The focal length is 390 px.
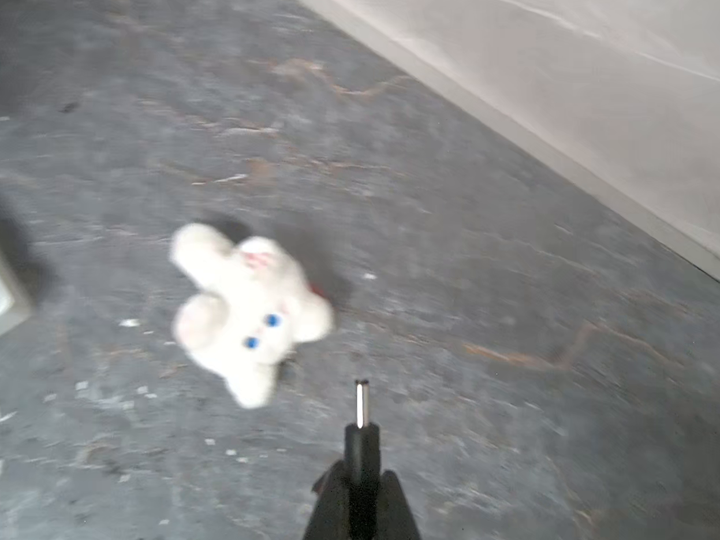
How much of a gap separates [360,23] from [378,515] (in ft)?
1.144

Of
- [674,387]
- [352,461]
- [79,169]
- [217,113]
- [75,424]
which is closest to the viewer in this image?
[352,461]

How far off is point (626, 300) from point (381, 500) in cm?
31.6

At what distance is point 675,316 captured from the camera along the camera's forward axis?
0.317 meters

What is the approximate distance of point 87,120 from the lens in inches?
10.14

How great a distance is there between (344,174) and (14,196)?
0.204 meters

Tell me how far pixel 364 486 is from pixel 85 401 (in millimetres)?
203

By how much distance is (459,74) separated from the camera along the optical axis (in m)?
0.336

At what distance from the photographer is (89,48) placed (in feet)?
0.887

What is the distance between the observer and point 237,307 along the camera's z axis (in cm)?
20.7

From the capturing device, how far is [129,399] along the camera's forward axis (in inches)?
8.82

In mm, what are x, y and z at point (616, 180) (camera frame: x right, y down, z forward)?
(231, -76, 344)

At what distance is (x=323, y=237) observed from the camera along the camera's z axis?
271 mm

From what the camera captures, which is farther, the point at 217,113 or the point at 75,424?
the point at 217,113

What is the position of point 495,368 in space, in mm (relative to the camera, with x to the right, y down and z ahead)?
(96, 66, 273)

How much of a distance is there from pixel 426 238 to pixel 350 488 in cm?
21.8

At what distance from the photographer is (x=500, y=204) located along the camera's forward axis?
30.8cm

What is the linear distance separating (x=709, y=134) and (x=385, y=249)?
254 millimetres

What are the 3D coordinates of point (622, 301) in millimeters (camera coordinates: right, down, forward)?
(213, 24, 309)

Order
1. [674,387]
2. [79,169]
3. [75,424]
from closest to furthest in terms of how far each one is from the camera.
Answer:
[75,424] < [79,169] < [674,387]

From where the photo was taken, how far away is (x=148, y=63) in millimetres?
277

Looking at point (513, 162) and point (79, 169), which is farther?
point (513, 162)

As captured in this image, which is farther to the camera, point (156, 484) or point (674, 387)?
point (674, 387)
